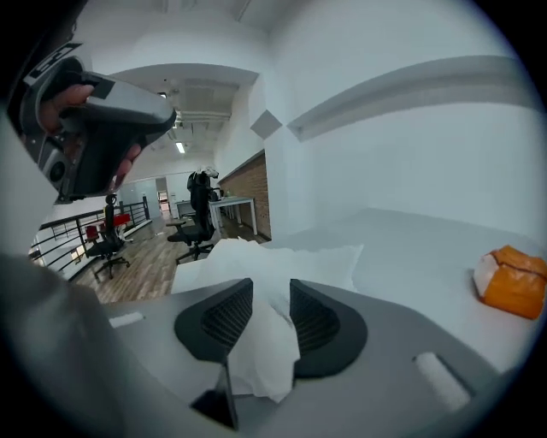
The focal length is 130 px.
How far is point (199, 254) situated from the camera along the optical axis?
5.879 feet

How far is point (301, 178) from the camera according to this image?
117.6 centimetres

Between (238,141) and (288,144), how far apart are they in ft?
5.591

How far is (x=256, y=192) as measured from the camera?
7.595 feet

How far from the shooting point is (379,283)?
197 millimetres

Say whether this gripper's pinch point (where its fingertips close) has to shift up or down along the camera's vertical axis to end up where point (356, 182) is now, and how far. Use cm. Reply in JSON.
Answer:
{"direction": "up", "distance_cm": 27.8}

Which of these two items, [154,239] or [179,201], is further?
[179,201]

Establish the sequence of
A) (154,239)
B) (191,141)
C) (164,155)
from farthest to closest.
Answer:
(164,155) → (191,141) → (154,239)

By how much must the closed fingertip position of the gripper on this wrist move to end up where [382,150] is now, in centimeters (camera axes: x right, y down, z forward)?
(65.6, -43.4, 46.6)

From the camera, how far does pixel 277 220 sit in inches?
55.51

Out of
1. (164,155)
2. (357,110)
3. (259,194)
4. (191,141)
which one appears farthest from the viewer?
(164,155)

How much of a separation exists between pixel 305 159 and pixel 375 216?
2.668 ft

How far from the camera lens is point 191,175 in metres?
1.339

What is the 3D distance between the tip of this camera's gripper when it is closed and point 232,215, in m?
4.219

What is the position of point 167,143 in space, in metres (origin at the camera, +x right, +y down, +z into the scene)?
(-4.099, -2.855, 3.850)

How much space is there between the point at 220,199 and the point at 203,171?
1.209 m

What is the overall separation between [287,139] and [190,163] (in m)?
5.713

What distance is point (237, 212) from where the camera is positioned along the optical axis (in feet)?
11.593

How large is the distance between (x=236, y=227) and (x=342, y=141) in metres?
2.872

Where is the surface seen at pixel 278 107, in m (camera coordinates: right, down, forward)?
(0.055, -0.976, 0.958)

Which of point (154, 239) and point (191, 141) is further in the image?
point (191, 141)

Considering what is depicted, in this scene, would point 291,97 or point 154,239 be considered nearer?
point 291,97

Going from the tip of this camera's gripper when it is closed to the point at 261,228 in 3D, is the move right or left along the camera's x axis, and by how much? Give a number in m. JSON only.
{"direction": "left", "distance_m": 0.181}

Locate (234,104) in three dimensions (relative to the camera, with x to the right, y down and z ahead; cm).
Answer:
(-81.6, -242.0, 223.8)

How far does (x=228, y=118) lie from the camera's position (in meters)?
2.680

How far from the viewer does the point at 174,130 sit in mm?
2670

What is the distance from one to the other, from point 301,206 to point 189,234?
137.6 cm
